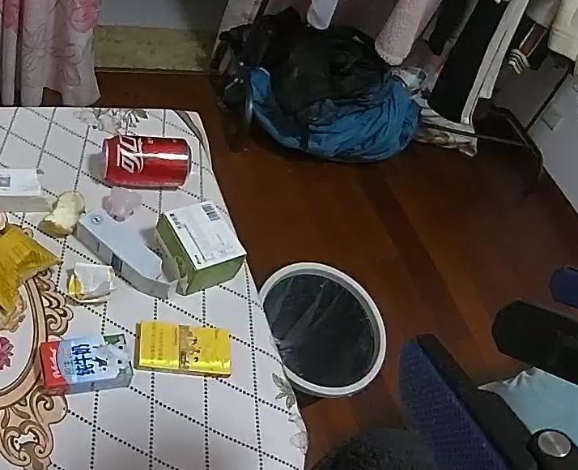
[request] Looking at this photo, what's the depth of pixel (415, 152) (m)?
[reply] 1.78 m.
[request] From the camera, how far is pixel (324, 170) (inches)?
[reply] 59 in.
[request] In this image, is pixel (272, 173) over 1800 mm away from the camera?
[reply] No.
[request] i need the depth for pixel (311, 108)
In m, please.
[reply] 1.31 m.
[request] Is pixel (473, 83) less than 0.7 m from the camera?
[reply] No.
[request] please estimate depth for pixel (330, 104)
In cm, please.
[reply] 133 cm.
